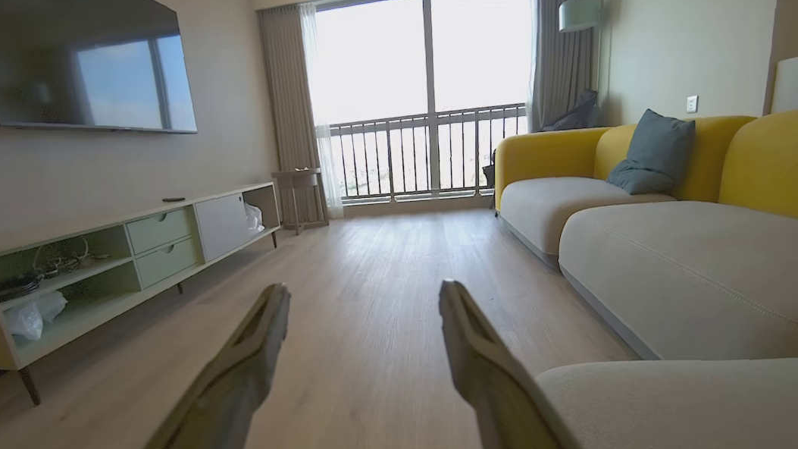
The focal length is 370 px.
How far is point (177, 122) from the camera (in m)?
2.131
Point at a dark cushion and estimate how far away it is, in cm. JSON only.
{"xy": [649, 173], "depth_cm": 153.4}
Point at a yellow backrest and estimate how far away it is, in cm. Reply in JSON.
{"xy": [716, 129], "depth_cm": 134.8}
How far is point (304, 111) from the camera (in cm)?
341.5
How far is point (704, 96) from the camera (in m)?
1.797
